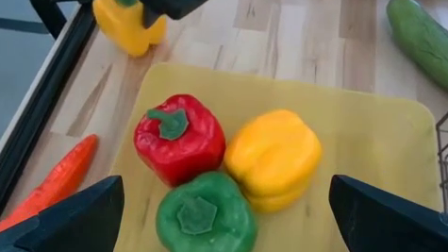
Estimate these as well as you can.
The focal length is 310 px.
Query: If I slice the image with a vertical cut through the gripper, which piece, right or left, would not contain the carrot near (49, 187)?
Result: Right.
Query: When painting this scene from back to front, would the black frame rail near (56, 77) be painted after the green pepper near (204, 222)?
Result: No.
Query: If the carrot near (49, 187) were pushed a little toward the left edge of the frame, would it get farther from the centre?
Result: Yes.
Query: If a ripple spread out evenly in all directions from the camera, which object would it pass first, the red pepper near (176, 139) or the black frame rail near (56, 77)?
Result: The red pepper.
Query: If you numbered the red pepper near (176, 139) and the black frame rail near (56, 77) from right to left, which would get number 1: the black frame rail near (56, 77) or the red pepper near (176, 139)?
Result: The red pepper.
